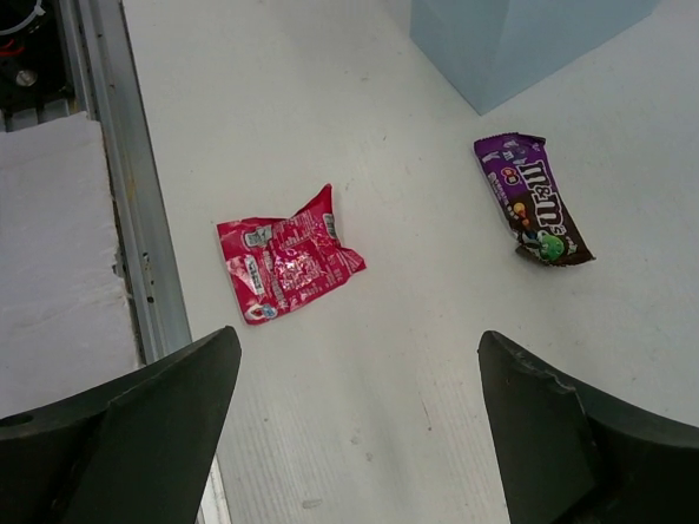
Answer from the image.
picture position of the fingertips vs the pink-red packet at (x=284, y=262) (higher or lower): lower
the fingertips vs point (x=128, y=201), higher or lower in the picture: lower
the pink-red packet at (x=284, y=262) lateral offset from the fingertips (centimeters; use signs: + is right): -6.8
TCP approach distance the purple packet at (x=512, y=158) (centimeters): 24.9
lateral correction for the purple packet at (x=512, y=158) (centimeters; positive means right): +11.8
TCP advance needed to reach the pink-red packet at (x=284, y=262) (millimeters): 165
